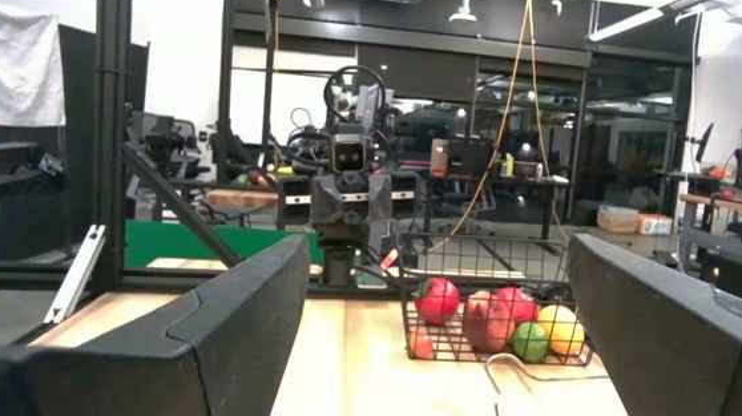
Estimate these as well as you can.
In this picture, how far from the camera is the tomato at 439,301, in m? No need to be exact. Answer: 0.64
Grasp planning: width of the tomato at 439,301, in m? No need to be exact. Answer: 0.07
